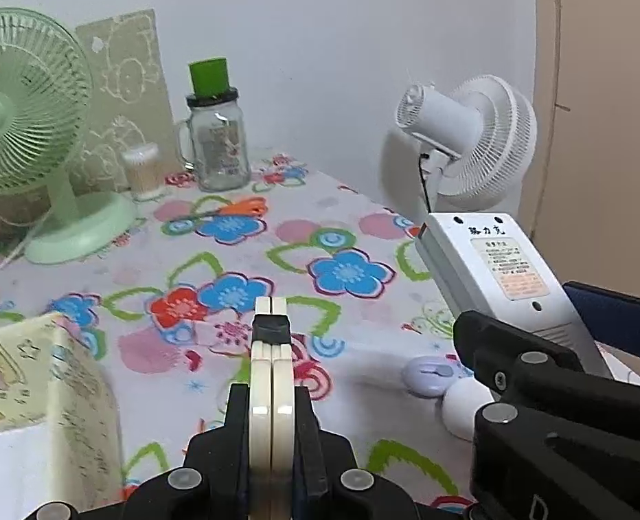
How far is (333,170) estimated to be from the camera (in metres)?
0.86

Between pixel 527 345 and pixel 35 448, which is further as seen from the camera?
pixel 35 448

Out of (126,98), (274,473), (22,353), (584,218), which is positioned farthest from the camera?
(584,218)

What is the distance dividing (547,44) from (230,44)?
0.92m

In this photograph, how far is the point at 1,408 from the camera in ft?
0.73

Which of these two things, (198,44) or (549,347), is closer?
(549,347)

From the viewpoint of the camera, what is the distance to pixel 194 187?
1.996 feet

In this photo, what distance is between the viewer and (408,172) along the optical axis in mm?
990

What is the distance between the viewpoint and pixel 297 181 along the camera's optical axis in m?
0.60

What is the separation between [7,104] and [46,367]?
271mm

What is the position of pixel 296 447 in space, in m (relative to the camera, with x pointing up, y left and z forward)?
(-0.041, 0.004, 0.087)

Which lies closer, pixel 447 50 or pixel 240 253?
pixel 240 253

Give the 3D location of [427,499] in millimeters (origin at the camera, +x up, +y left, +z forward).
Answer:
(-140, -69, 218)

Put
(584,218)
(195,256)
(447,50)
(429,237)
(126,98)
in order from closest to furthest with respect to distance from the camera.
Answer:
(429,237)
(195,256)
(126,98)
(447,50)
(584,218)

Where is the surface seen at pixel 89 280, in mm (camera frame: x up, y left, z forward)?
(-20, 253, 418)

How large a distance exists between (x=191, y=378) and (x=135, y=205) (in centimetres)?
34.9

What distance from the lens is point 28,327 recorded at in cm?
21.5

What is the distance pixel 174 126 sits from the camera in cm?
63.6

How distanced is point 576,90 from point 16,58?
1.25 metres

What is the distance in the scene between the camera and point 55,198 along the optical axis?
0.47 m

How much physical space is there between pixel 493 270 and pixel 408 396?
170mm

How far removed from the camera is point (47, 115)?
0.34 m

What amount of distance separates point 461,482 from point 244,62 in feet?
2.19
